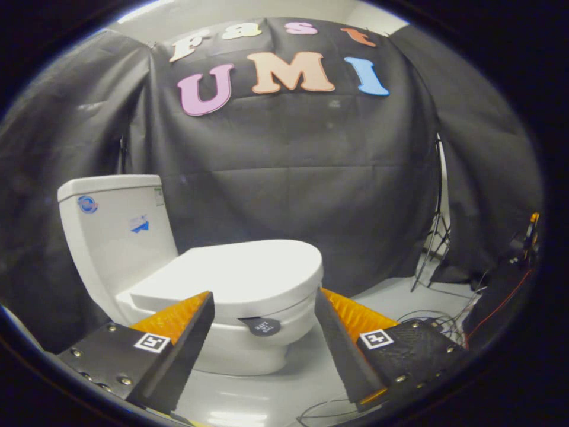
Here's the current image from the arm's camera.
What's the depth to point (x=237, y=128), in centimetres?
75.7 cm.
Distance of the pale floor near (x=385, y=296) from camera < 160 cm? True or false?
True.
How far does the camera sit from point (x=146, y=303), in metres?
0.235 m.
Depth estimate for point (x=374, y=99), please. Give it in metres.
0.673 m.
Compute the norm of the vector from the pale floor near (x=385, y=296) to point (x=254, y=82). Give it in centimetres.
133.0 cm.
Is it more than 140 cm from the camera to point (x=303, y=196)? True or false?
False.
